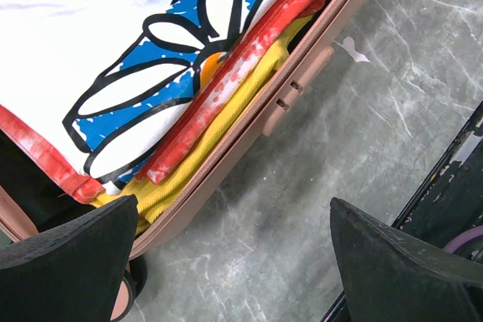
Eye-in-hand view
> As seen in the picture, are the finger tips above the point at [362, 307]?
Yes.
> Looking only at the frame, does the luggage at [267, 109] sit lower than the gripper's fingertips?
No.
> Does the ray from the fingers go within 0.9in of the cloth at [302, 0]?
No
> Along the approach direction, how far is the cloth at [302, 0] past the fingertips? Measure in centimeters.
Roughly 18.7cm ahead of the tips.
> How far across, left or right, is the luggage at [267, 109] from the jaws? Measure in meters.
I'd say 0.021m to the right.
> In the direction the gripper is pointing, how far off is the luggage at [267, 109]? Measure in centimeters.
Around 9.7cm forward.
